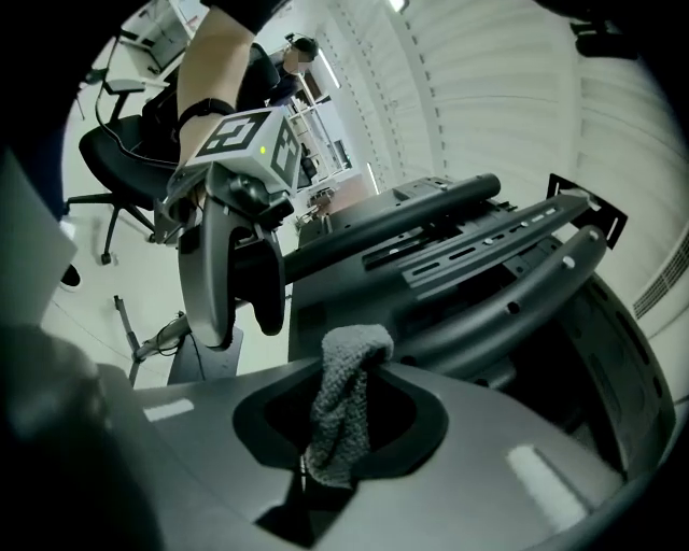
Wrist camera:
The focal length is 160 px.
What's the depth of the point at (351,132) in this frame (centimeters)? 388.0
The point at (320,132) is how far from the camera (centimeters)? 394.5
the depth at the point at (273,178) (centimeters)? 11.8
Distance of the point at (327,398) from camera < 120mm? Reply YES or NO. YES
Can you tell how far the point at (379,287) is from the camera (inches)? 11.2
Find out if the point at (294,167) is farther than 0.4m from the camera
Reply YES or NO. NO
